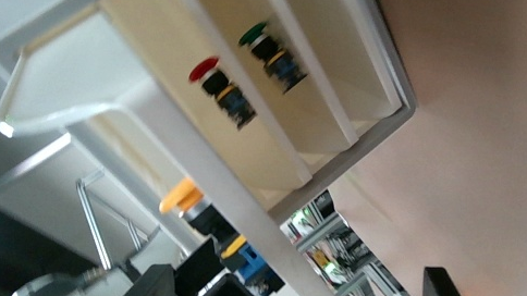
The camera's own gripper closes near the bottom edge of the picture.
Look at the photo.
With 20 cm more along my pointing direction, would I still be short of the red-capped button @ <220, 87>?
A. No B. Yes
Answer:
B. Yes
gripper pushed 10 cm where it points... still short of the green-capped button @ <268, 56>?
A. No B. Yes
Answer:
B. Yes
L/R offset to the green-capped button @ <268, 56> from the tips?
A. 5.2 cm left B. 5.2 cm right
Answer:
A. 5.2 cm left
How much do the fingers need to go left or right to get in line with the red-capped button @ <220, 87>?
A. 9.8 cm right B. 9.8 cm left
Answer:
B. 9.8 cm left
How big a vertical shift, in the gripper's frame, aims the gripper at the green-capped button @ <268, 56>?
A. 11.6 cm down B. 11.6 cm up
Answer:
B. 11.6 cm up
